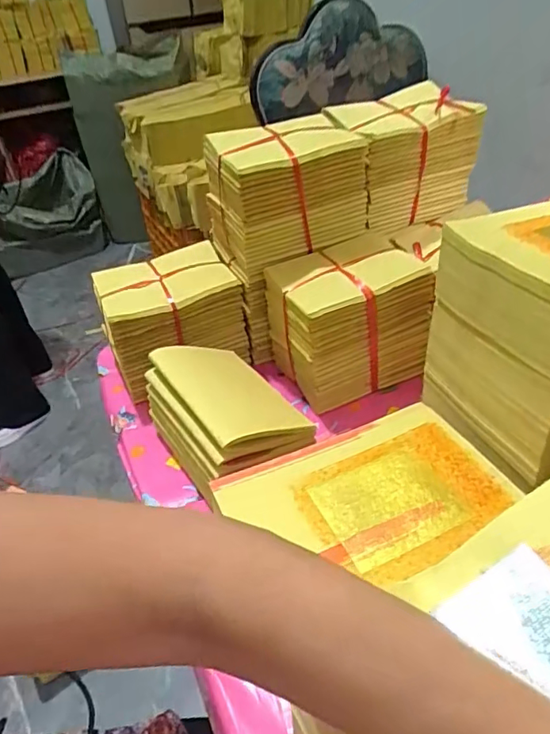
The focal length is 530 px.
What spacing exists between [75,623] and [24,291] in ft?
7.951

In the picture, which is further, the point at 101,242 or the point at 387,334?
the point at 101,242

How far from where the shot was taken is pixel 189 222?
6.475 feet

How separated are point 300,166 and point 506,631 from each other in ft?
1.511

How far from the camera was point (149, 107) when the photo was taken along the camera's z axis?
6.037 feet

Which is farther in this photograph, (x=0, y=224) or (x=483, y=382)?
(x=0, y=224)

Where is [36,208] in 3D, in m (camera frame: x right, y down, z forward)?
(-1.076, -0.715, 2.388)

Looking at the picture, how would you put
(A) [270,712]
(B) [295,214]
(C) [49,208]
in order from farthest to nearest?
(C) [49,208], (B) [295,214], (A) [270,712]

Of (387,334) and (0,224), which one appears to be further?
(0,224)

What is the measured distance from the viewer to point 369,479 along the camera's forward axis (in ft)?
1.524

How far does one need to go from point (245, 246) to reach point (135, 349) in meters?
0.180

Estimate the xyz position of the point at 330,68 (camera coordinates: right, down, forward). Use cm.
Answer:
(12.0, -65.0, 115.6)

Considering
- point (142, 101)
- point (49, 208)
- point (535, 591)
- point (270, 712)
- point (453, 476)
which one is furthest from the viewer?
point (49, 208)

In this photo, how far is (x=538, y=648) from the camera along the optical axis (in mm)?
282

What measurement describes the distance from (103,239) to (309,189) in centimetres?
233.5

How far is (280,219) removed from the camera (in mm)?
594

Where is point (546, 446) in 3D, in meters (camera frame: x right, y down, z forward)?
(0.215, 0.063, 0.420)

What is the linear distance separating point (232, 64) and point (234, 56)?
7.9 cm

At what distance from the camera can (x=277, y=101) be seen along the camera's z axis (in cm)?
116.6

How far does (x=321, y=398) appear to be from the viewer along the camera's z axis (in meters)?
0.610

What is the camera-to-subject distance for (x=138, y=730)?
1.745ft

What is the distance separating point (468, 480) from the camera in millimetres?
453

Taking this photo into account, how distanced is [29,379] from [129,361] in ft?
4.646
